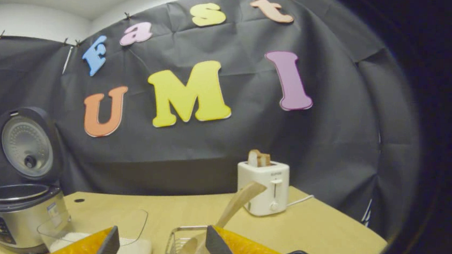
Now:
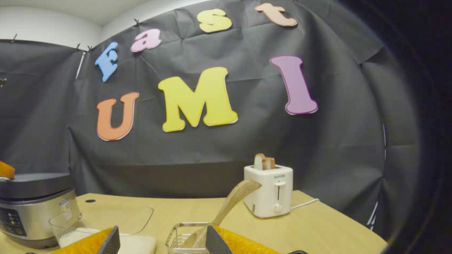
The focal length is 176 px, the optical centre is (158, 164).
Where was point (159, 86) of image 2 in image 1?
[149, 79]
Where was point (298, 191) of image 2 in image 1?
[293, 187]
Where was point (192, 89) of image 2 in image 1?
[184, 83]
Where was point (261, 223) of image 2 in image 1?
[258, 221]
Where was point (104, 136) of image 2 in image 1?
[92, 132]
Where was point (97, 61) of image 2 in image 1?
[84, 55]
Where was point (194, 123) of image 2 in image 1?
[186, 118]
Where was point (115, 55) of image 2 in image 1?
[103, 49]
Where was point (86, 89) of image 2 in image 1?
[73, 84]
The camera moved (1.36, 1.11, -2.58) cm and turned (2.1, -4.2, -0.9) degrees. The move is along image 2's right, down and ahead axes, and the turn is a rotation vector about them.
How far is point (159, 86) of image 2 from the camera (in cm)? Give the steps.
In image 1: (149, 79)
Lens distortion: too large to triangulate
Estimated depth ≈ 81.8 cm
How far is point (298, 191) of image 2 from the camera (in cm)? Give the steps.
In image 1: (293, 187)
Lens distortion: too large to triangulate
Estimated depth ≈ 56.0 cm
